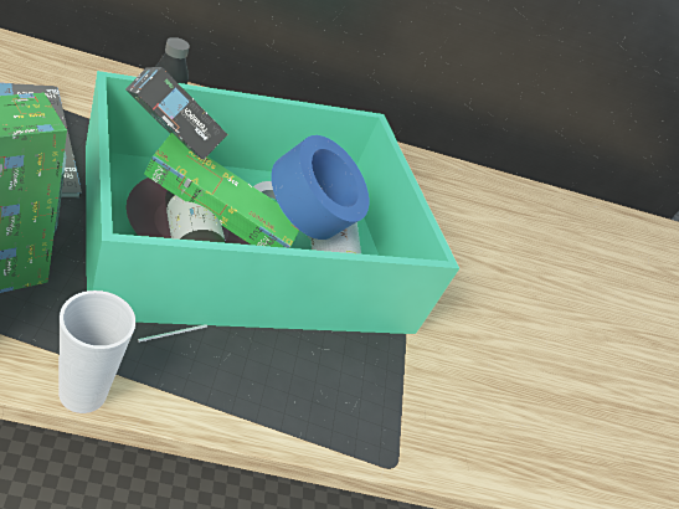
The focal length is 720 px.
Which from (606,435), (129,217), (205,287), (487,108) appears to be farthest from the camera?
(487,108)

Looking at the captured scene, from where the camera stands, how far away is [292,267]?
766 mm

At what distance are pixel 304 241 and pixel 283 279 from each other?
0.188m

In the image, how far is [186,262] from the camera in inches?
28.37

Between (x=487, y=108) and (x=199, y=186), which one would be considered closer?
(x=199, y=186)

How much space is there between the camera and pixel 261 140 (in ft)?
3.274

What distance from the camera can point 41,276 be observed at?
0.747 m

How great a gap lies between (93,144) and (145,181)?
0.304ft

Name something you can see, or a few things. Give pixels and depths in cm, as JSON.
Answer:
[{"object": "box", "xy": [221, 195], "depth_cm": 80.8}]

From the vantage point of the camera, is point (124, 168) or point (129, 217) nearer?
point (129, 217)

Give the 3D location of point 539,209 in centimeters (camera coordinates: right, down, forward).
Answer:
(32.9, -7.6, 123.6)

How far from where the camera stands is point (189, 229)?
791 mm

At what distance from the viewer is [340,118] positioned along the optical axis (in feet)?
3.300

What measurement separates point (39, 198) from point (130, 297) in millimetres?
140

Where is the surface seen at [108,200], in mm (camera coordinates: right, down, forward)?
(-234, -55, 712)

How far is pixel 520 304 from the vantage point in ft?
3.387

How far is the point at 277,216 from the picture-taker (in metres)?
0.834

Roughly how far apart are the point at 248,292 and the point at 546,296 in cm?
48.9
